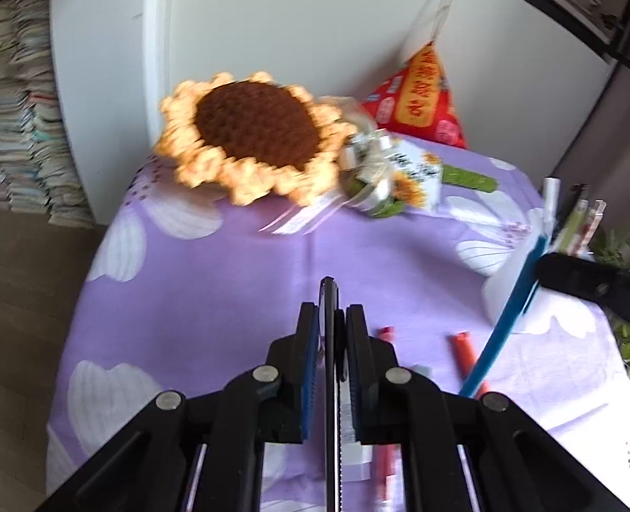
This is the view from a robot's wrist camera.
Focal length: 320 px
Query: How far off is the surface at (381, 359) from whoever took this picture?
Result: 9.1 centimetres.
Query: How much farther into the scene does the surface at (463, 143) lie than the surface at (570, 435)?
Result: 28.8 centimetres.
Query: i need the depth for the surface at (596, 336)
Result: 26.7 centimetres.
Query: The surface at (340, 120) — depth?
Result: 32.6 centimetres.
Query: Need depth of the surface at (176, 303) from the camera.
Result: 21.8 centimetres.
Query: If you measured straight from the surface at (340, 120) to the surface at (596, 336) with a ruler, what would you get?
Result: 41.4 centimetres.
Query: what depth is the surface at (559, 159) at
Result: 70.4 centimetres.
